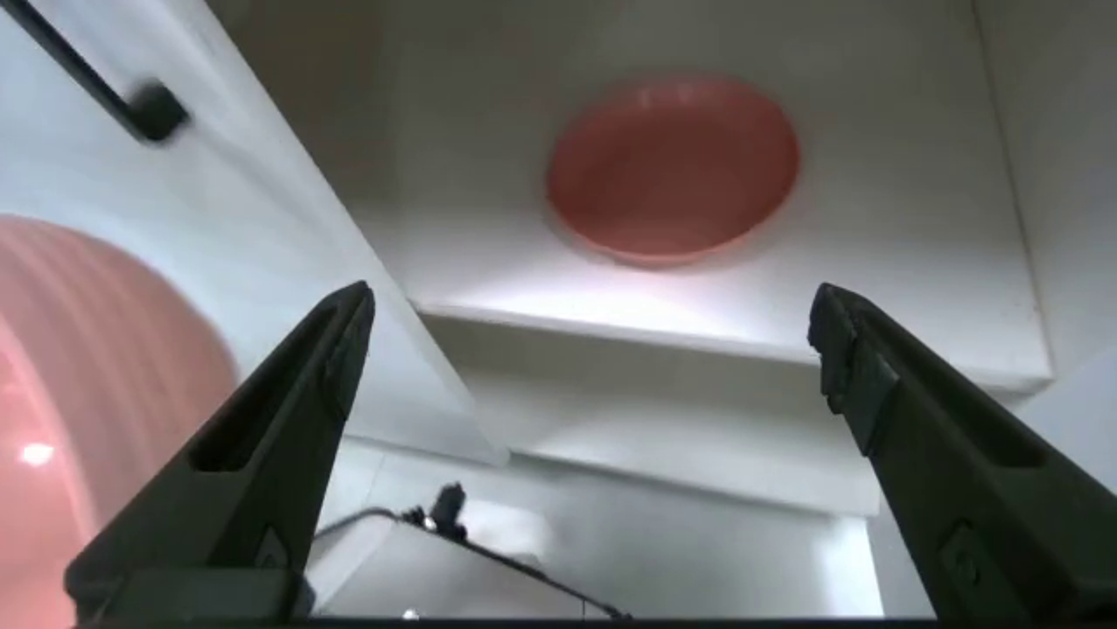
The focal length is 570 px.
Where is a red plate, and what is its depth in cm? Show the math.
Pixel: (672, 172)
Endpoints: (548, 176), (799, 166)
Span in the image = √((799 − 548)² + (176 − 166)²) = 251 px
Physical span ≈ 15.7 cm
Distance = focal length × physical span / span in the image = 570 × 15.7 / 251 = 35.7 cm
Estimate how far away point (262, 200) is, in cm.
28.2
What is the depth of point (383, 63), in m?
0.51
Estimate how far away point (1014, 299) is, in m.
0.29
